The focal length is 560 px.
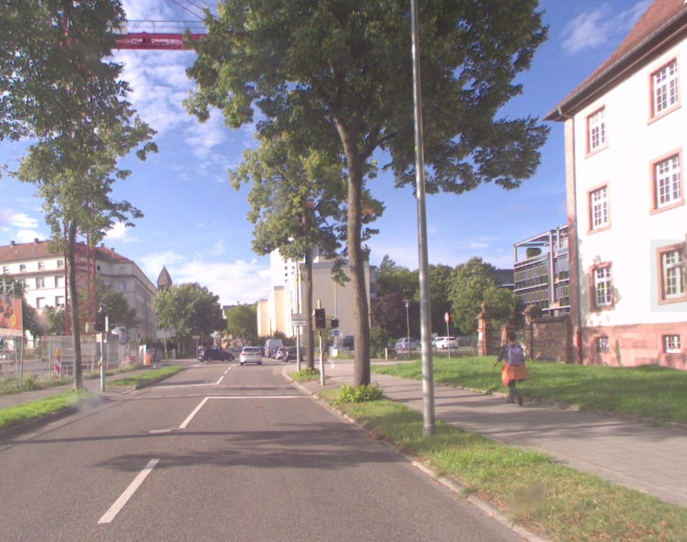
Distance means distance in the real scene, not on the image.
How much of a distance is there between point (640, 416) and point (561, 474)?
450 cm

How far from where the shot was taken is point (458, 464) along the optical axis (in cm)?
680

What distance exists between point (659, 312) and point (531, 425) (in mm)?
15538

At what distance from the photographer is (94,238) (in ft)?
55.3

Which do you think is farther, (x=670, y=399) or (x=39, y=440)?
(x=670, y=399)

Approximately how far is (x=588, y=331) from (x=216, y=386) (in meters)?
16.6

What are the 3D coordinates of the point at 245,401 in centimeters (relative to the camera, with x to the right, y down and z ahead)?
(-302, 391, 1634)

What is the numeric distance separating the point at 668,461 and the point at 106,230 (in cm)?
1509

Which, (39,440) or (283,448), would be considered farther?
(39,440)

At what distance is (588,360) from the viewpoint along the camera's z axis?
27.0 metres

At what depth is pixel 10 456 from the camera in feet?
25.4

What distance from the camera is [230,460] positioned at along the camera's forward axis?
737 cm

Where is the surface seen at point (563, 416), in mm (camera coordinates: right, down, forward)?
(3886, 2682, 10902)

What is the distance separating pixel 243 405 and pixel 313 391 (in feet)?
17.5

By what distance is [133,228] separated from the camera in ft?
48.6

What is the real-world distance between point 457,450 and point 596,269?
2095 centimetres

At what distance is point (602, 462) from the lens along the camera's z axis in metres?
7.02

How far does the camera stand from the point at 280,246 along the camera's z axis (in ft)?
86.9

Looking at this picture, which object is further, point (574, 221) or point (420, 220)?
point (574, 221)

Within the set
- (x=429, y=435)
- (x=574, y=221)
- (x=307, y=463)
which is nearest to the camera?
(x=307, y=463)

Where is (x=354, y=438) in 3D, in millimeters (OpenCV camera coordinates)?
(137, 2864, 9565)

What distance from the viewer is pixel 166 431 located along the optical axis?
10.0m

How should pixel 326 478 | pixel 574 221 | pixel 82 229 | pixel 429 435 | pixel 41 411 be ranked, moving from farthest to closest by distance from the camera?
pixel 574 221, pixel 82 229, pixel 41 411, pixel 429 435, pixel 326 478
